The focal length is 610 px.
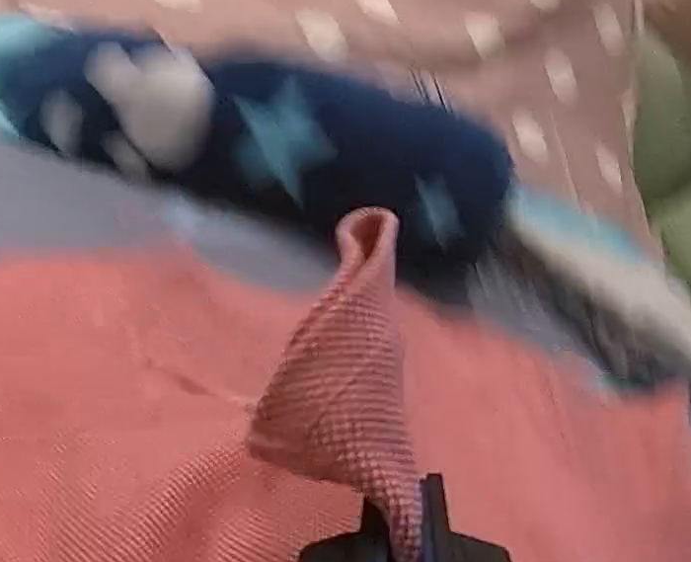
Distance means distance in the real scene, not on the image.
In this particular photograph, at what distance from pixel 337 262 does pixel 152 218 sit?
0.105m

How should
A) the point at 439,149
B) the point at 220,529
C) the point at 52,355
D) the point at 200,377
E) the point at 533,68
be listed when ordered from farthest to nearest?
the point at 533,68
the point at 439,149
the point at 200,377
the point at 52,355
the point at 220,529

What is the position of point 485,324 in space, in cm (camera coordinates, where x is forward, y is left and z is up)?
(36.4, -8.5, -2.6)

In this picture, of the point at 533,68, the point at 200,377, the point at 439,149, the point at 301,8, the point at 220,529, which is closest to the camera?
the point at 220,529

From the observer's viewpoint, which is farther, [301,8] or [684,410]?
[301,8]

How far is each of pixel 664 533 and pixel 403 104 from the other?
28.0 centimetres

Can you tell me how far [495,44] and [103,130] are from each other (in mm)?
775

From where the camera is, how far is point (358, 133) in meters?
0.329

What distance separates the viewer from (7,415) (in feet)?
0.562

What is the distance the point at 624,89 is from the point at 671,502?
1045mm

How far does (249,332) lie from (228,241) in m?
0.075

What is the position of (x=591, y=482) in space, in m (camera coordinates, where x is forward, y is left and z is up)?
(0.281, -0.126, -0.102)

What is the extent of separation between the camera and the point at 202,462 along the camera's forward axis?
0.638 feet

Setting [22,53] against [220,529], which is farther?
[22,53]

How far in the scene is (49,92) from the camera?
0.363m

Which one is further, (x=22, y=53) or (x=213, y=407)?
(x=22, y=53)

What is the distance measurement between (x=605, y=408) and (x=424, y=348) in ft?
0.437

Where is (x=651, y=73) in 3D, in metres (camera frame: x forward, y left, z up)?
(1.155, -0.654, 0.470)

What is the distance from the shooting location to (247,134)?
33.5cm

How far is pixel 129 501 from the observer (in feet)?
0.561

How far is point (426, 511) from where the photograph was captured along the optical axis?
0.329ft

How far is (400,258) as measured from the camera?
0.346m

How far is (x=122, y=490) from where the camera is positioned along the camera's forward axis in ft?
0.567
